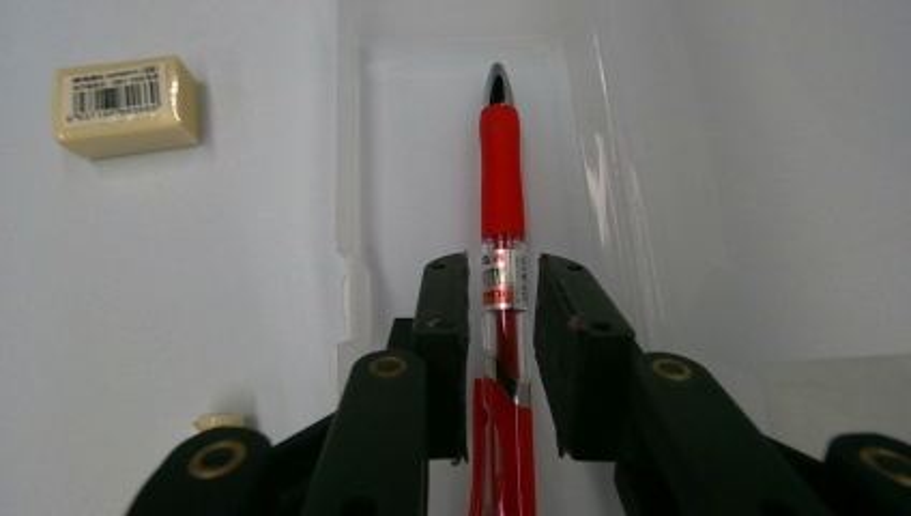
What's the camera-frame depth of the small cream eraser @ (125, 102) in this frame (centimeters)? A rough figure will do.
13 cm
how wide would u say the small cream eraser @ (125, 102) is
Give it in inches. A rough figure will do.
1 in
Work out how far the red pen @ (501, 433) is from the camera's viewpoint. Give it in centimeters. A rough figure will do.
11 cm
